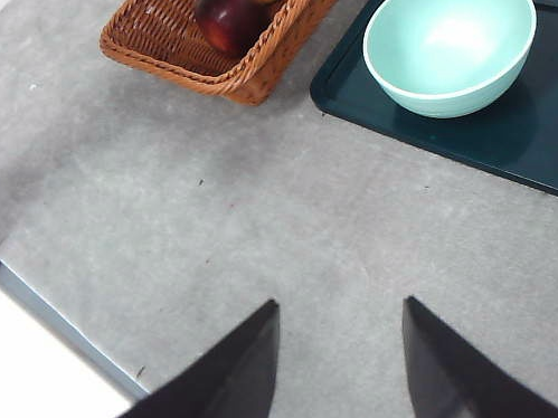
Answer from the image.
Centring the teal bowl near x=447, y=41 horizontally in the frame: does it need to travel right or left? left
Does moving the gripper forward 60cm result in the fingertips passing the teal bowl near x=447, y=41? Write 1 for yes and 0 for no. 1
